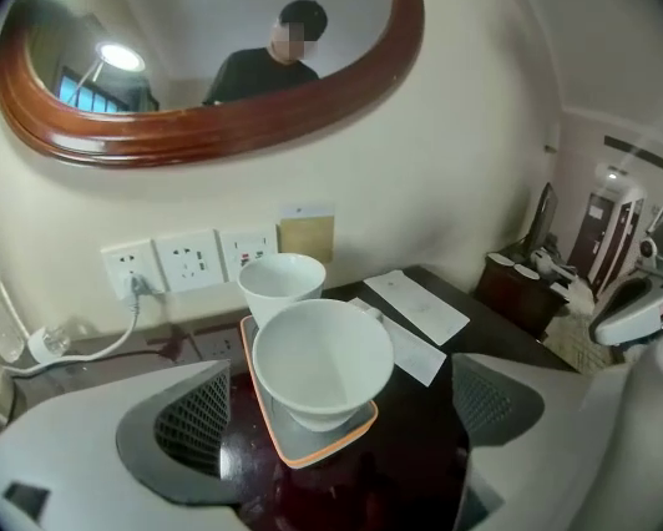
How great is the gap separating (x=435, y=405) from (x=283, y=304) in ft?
0.706

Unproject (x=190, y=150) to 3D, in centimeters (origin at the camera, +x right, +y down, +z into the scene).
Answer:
(-17.4, -14.0, 18.0)

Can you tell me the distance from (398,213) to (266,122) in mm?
322

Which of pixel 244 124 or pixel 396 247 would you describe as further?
pixel 396 247

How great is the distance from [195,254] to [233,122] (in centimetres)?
19.0

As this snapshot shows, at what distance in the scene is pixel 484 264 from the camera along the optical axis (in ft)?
2.894

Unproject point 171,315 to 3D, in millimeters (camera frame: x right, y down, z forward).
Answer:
(-275, 85, 264)

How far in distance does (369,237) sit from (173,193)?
0.356 m

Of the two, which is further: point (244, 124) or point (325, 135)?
point (325, 135)

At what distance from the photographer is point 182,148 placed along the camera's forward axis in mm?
175

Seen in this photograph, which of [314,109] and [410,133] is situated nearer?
[314,109]

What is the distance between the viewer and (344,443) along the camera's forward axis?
131 millimetres

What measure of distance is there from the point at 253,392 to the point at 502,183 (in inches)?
44.60

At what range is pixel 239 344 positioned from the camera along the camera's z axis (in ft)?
1.159

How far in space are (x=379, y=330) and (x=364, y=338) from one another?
0.013m

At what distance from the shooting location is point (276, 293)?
0.715 feet

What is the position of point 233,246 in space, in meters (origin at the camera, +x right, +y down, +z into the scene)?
(-0.151, -0.030, 0.274)

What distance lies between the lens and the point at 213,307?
0.298 meters

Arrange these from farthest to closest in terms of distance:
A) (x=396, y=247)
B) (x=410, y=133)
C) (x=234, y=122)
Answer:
(x=396, y=247) > (x=410, y=133) > (x=234, y=122)

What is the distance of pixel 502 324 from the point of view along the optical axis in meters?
0.294

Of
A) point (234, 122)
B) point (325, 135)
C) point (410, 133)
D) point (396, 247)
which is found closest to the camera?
point (234, 122)

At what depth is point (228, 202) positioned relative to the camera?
9.83 inches

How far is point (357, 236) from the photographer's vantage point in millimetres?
382
